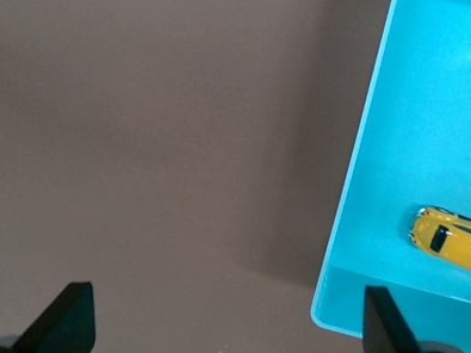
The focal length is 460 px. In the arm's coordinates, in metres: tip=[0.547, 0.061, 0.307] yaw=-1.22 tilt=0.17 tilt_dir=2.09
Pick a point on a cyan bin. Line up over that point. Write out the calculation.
Cyan bin: at (357, 199)
Where the gripper would land: (299, 143)
Gap right in the image ≈ 0.057 m
Gap up in the image ≈ -0.056 m
Image right, in the arm's axes = (cos(yaw), sin(yaw)) = (cos(-1.22), sin(-1.22)) = (0.344, -0.939)
Image up, in the arm's axes = (-sin(yaw), cos(yaw)) = (0.939, 0.344)
Move = gap right × image right + gap up × image up = 0.057 × (0.344, -0.939) + (-0.056) × (0.939, 0.344) = (-0.033, -0.073) m
New position = tip + move = (0.547, 0.061) + (-0.033, -0.073) = (0.514, -0.012) m
Distance to move = √((-0.033)² + (-0.073)²) = 0.080 m
Already lined up (within 0.02 m)? 0.080 ≥ 0.02, so no
